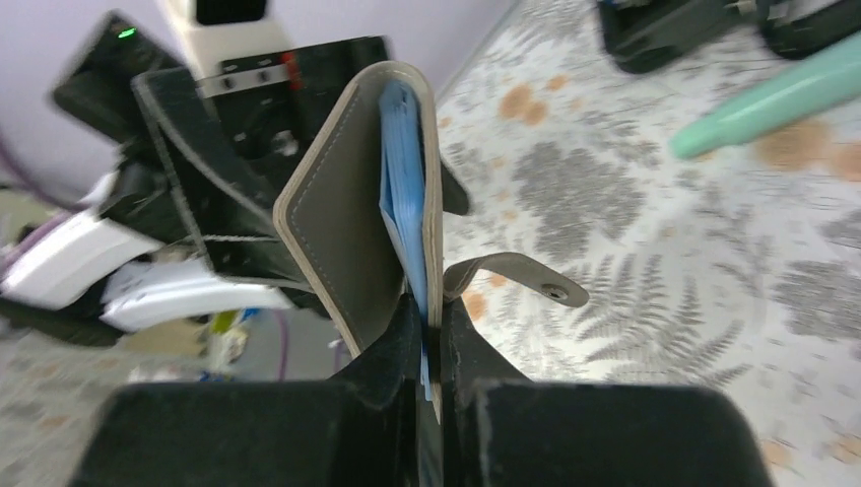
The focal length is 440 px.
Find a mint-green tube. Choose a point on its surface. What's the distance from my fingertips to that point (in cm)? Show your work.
Where the fingertips would meet: pixel (432, 302), depth ≈ 14.9 cm
Mint-green tube: pixel (820, 81), depth ≈ 26.8 cm
Forward = object depth - fingertip depth = 26.8 - 14.9 = 11.9 cm
Right of the fingertips ≈ 23.9 cm
Down from the fingertips ≈ -12.1 cm
Distance = sqrt(forward^2 + right^2 + down^2) = sqrt(11.9^2 + 23.9^2 + (-12.1)^2) = 29.3 cm
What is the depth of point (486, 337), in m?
0.425
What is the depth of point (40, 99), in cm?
55.7
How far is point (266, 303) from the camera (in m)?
0.466
